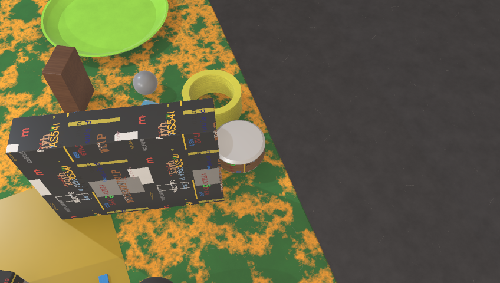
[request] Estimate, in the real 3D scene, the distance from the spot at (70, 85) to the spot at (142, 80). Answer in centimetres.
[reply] 11.7
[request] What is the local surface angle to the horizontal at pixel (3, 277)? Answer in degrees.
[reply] 0
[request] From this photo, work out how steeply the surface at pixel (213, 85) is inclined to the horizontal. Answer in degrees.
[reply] 90
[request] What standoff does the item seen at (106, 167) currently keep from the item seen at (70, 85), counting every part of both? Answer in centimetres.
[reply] 14.1
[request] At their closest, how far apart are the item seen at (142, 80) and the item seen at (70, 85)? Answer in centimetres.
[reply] 7.5
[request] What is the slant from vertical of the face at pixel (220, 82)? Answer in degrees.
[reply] 0
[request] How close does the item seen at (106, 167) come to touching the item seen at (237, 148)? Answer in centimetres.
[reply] 0.5
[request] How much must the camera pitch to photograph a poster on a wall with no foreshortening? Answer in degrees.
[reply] 56
